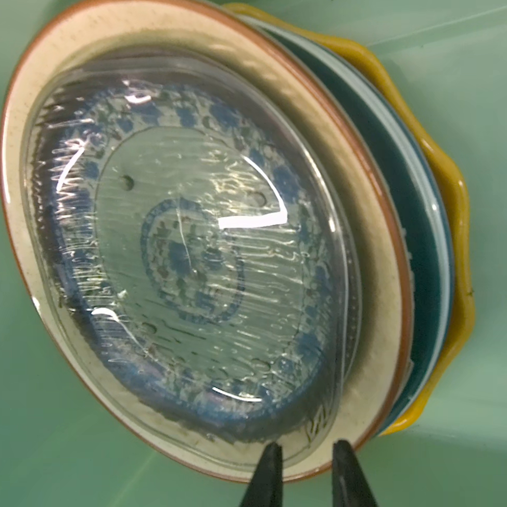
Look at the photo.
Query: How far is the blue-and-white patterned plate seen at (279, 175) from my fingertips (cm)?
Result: 7 centimeters
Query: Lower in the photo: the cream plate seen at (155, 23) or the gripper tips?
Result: the gripper tips
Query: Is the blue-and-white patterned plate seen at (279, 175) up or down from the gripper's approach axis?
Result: up
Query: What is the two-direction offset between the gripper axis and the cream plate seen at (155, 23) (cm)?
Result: left: 4 centimeters; up: 10 centimeters
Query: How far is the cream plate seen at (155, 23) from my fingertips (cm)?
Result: 12 centimeters
